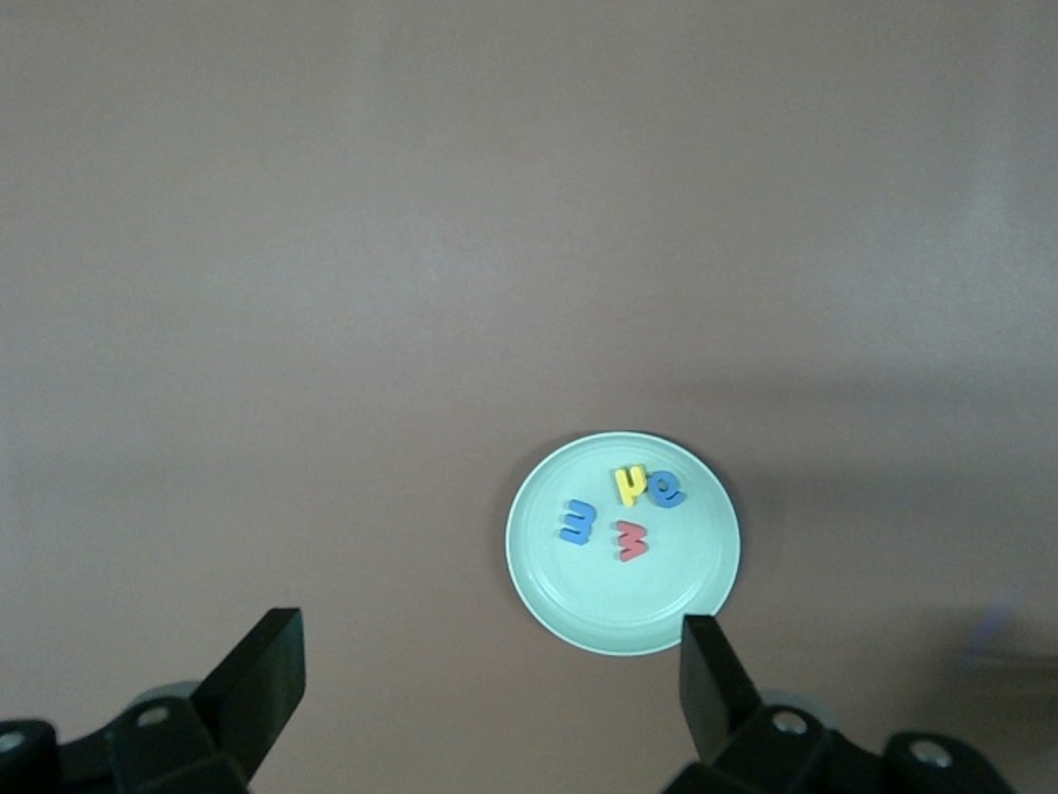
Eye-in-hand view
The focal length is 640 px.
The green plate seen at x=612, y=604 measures 199 mm across.
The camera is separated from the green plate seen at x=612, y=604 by 574 mm.
